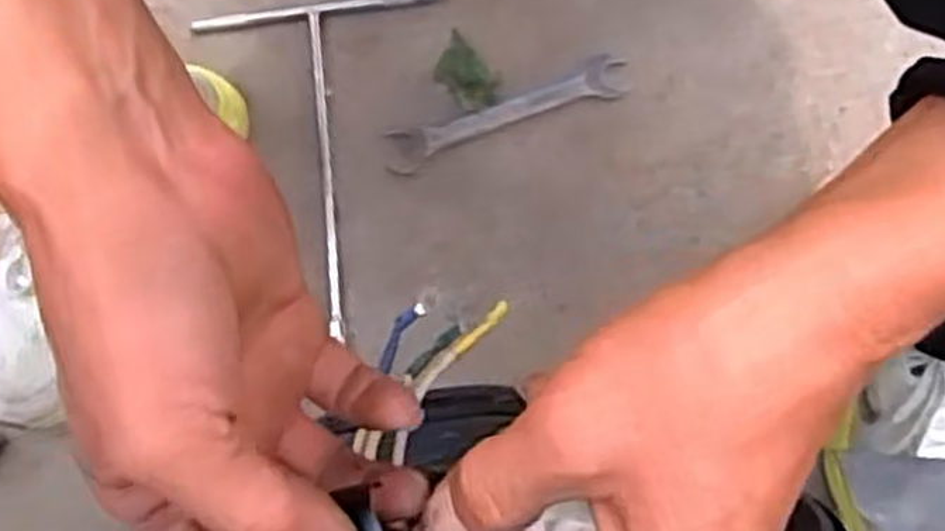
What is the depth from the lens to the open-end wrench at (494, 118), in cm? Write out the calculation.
Opposite edges: (394, 154), (624, 71)
Physical size parallel to the image plane ≈ 18.8 cm
Apparent size = √((624 − 394)² + (154 − 71)²) = 245 px
Focal length ≈ 1050 px
Depth = focal length × physical size / apparent size = 1050 × 18.8 / 245 = 80.6 cm
